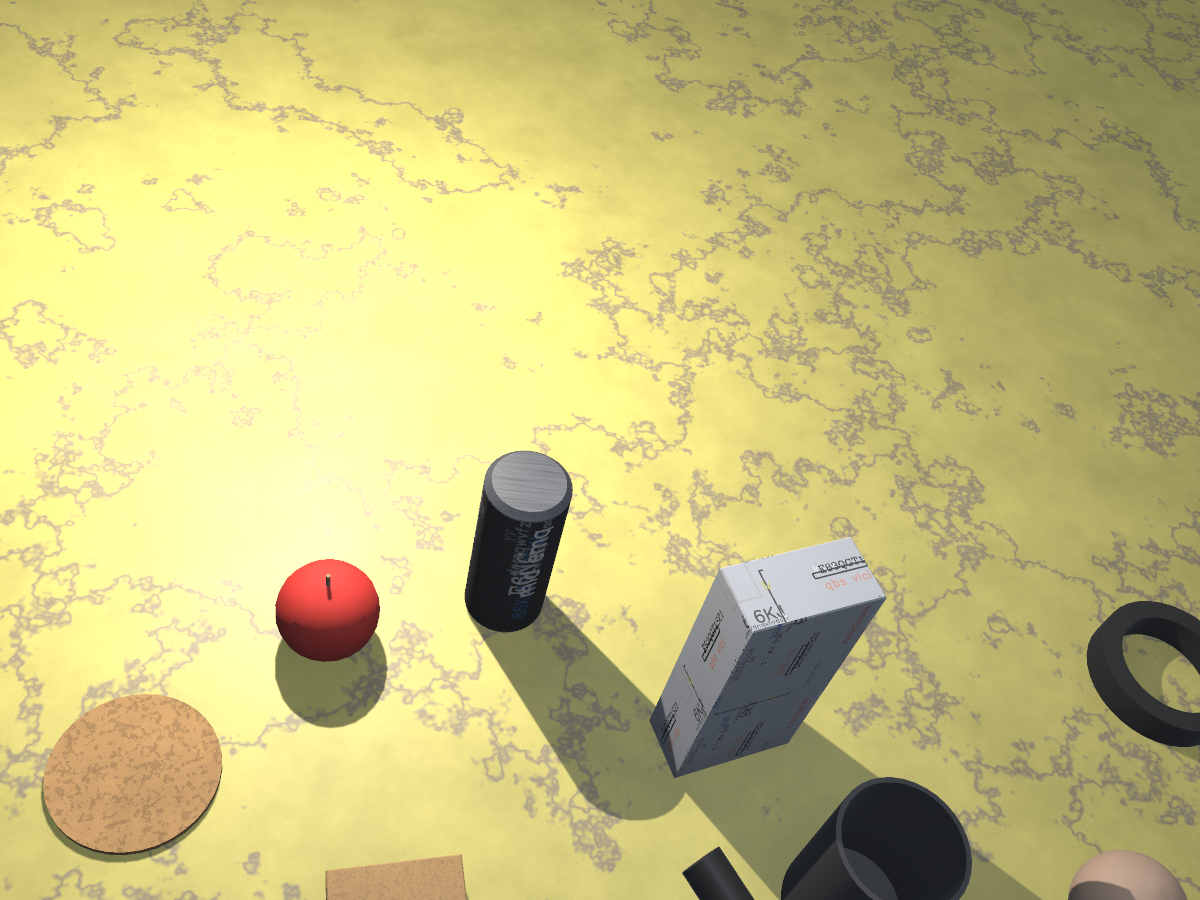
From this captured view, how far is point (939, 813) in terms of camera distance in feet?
2.167

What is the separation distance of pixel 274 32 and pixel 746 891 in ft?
3.108

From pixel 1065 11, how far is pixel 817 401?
2.737 feet

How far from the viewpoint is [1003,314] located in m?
1.095

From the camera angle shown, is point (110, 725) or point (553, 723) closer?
point (110, 725)

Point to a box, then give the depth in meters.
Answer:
(763,653), 0.637 meters

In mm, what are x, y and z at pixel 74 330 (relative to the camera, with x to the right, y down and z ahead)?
(-391, -89, 886)

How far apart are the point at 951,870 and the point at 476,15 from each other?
96.6cm

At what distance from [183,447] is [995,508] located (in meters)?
0.616

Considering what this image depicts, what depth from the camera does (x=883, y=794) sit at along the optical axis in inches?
26.47

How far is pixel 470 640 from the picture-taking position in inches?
30.77

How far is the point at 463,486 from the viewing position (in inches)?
33.85

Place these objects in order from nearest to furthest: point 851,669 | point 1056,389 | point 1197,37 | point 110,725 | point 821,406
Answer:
point 110,725 → point 851,669 → point 821,406 → point 1056,389 → point 1197,37

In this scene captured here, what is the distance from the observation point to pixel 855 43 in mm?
1355

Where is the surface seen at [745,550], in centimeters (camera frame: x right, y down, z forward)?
(10.6, 7.3, 86.9)

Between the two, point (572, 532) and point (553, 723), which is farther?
point (572, 532)

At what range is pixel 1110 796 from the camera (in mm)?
794

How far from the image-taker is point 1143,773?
31.90 inches
